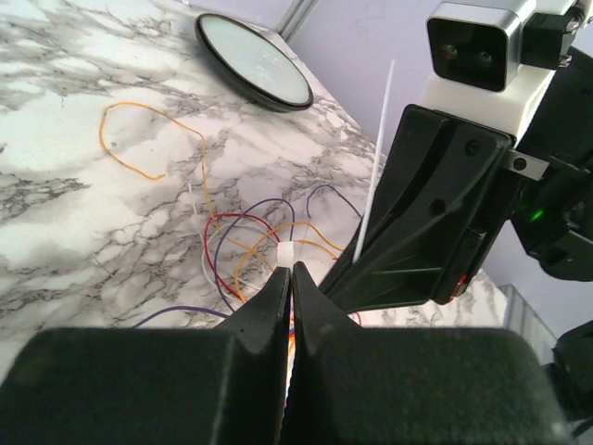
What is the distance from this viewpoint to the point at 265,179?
417 mm

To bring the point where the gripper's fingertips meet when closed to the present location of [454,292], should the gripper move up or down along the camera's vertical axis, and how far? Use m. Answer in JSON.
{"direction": "down", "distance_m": 0.022}

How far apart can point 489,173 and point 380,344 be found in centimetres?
17.2

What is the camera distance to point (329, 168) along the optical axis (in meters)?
0.53

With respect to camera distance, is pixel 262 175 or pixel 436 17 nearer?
pixel 436 17

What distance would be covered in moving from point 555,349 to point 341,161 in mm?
367

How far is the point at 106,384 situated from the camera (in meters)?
0.03

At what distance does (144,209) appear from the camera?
28.9 cm

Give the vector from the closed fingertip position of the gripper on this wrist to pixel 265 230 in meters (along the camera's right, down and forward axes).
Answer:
(-0.024, -0.011, 0.213)

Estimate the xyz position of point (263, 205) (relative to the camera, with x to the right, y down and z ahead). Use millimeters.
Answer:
(-35, -20, 386)

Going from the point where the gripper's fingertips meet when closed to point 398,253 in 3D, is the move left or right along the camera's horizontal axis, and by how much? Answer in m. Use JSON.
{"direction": "right", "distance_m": 0.061}

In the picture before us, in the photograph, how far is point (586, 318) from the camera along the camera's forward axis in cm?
66.3

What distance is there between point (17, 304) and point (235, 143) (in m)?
0.28

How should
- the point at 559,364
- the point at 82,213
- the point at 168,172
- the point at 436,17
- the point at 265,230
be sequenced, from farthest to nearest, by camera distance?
the point at 559,364
the point at 265,230
the point at 168,172
the point at 82,213
the point at 436,17

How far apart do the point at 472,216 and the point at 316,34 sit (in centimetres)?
75.1

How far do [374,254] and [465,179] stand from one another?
0.187ft

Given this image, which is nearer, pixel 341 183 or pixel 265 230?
pixel 265 230

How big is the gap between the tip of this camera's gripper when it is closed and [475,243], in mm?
114

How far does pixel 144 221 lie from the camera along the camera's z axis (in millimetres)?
283

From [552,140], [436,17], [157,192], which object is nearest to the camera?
[436,17]

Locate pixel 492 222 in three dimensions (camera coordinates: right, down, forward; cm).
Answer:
(10.8, -0.1, 19.8)

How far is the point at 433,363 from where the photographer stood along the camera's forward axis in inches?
1.26

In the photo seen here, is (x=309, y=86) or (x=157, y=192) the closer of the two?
(x=157, y=192)

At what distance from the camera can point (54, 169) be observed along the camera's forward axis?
262 millimetres

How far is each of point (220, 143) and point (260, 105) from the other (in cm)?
14.1

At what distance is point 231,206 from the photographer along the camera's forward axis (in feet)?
1.16

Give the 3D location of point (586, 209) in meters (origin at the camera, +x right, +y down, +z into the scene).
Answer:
(0.195, -0.009, 0.241)
